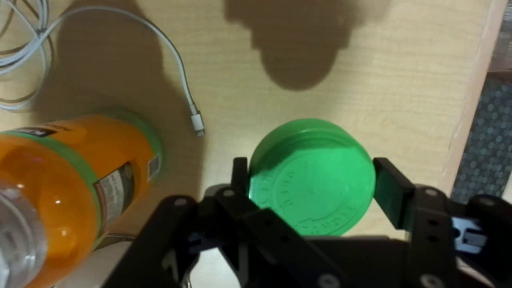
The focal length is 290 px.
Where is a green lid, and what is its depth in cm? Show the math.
Position in the image: (312, 169)
Opposite edges: (261, 141), (366, 211)
Size in pixels = √((366 - 261)² + (211 - 141)²) = 126 px
True size ≈ 6.7 cm
Depth = focal length × true size / size in pixels = 290 × 6.7 / 126 = 15.4 cm
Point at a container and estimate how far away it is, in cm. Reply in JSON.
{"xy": [81, 164], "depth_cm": 16.4}
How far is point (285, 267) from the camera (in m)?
0.075
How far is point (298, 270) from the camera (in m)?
0.072
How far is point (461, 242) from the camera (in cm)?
11.6
